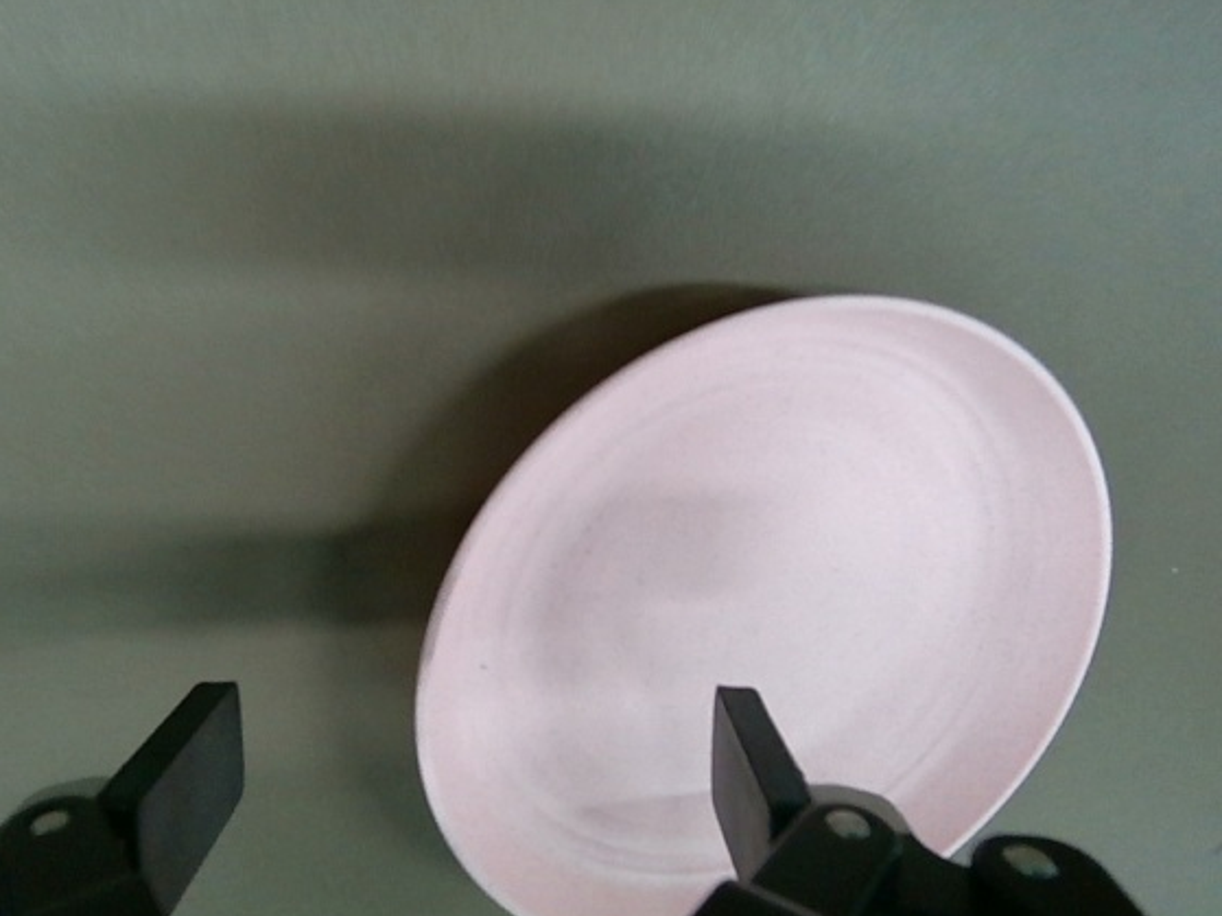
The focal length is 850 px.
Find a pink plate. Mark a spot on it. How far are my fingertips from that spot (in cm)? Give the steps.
Where the fingertips would meet: pixel (476, 740), depth ≈ 16.4 cm
Pink plate: pixel (785, 589), depth ≈ 25.1 cm
Ahead = object depth - fingertip depth = 25.1 - 16.4 = 8.7 cm
Right of the fingertips ≈ 8.6 cm
Down from the fingertips ≈ -1.2 cm
Distance = √(ahead² + right² + down²) = √(8.7² + 8.6² + (-1.2)²) = 12.3 cm
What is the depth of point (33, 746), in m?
0.21
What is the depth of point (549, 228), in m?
0.20
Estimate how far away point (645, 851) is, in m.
0.27
